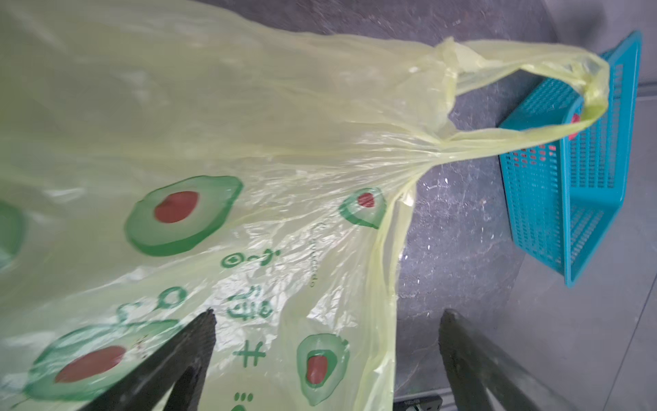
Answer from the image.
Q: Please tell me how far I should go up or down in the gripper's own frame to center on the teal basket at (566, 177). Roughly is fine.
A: Down: 39 millimetres
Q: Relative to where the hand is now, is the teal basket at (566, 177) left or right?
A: Right
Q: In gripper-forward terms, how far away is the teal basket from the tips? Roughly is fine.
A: 247 millimetres
